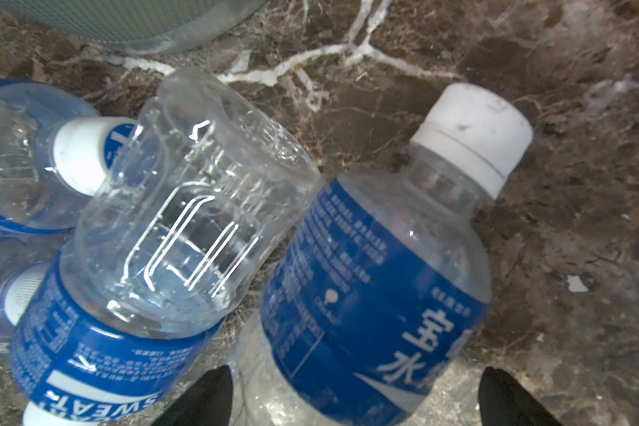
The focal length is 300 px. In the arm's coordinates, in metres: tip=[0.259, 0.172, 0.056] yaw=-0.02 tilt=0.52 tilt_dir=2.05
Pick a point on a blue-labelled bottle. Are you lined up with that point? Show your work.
Blue-labelled bottle: at (23, 146)
Spot straight below the gripper: (350, 385)
Gap right in the picture ≈ -0.128 m
Gap up in the picture ≈ 0.074 m
Picture right, in the arm's axes = (cos(yaw), sin(yaw)) = (cos(-0.02), sin(-0.02)) = (1.000, -0.020)
Picture up, in the arm's axes = (-sin(yaw), cos(yaw)) = (0.020, 1.000)
Move = gap right · picture right + gap up · picture up = -0.128 · (1.000, -0.020) + 0.074 · (0.020, 1.000) = (-0.127, 0.077) m
Goal = tip + move = (0.259, 0.172) + (-0.127, 0.077) = (0.132, 0.249) m
Distance to move = √((-0.127)² + 0.077²) = 0.149 m
Lined up (within 0.02 m)? 0.149 ≥ 0.02, so no
